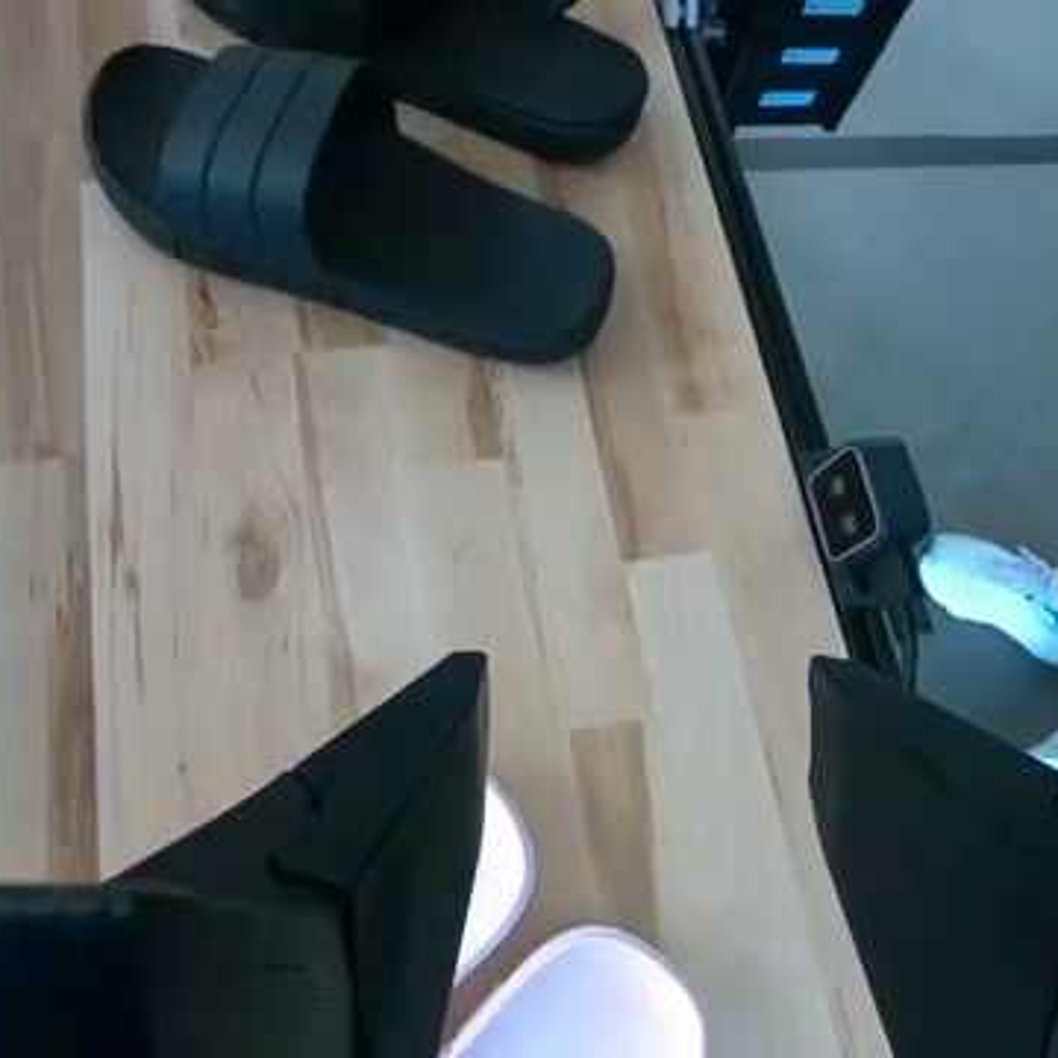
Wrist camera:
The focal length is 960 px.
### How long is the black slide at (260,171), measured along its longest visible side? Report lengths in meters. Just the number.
0.253

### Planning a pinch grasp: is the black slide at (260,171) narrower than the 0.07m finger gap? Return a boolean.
False

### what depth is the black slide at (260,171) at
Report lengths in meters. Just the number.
0.400

